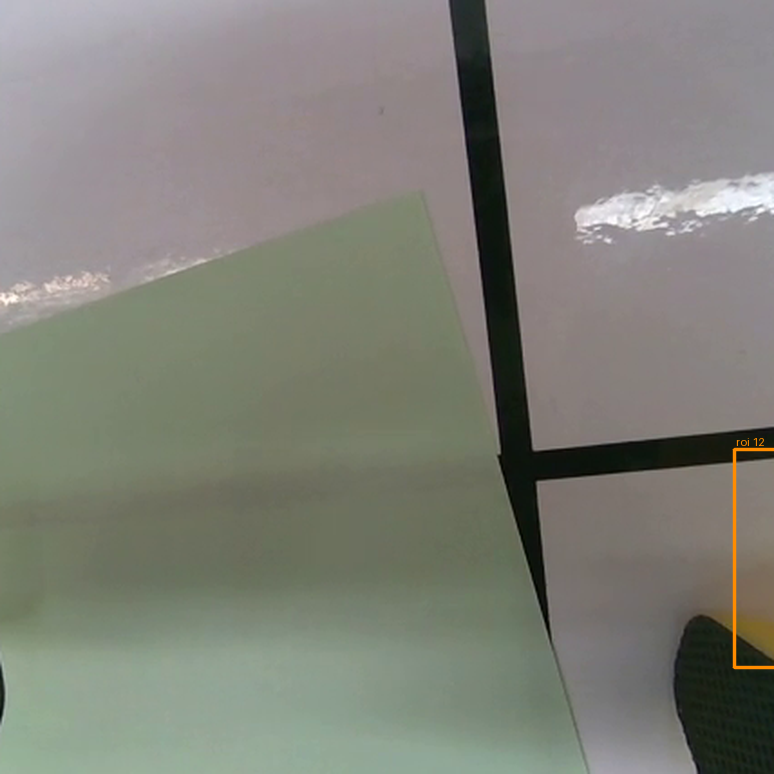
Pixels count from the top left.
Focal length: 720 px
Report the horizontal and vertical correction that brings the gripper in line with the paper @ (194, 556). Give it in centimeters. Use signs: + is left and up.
[+2.0, +0.7]

